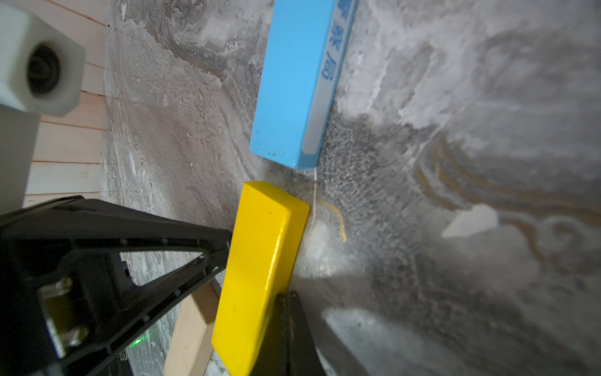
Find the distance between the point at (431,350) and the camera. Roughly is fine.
6 cm
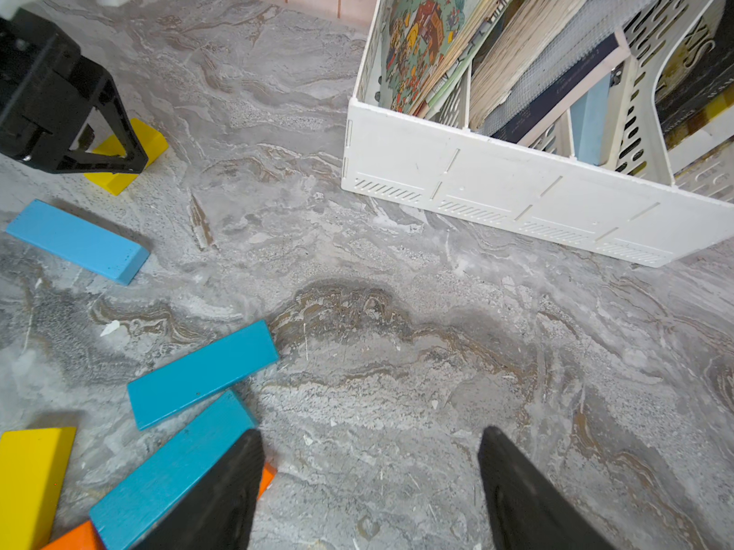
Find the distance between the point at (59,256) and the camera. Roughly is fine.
23 cm
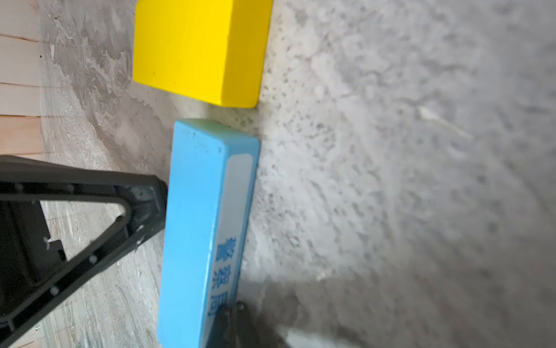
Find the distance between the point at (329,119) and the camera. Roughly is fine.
7 cm
